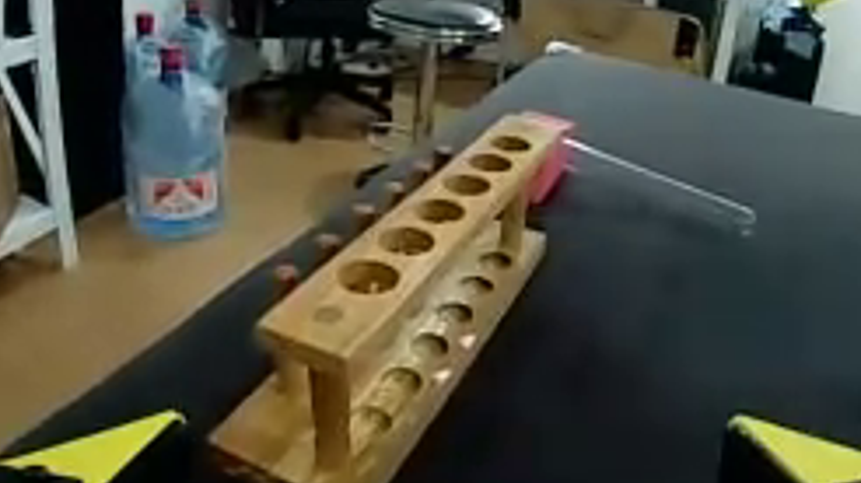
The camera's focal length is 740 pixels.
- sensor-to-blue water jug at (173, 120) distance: 1699 millimetres
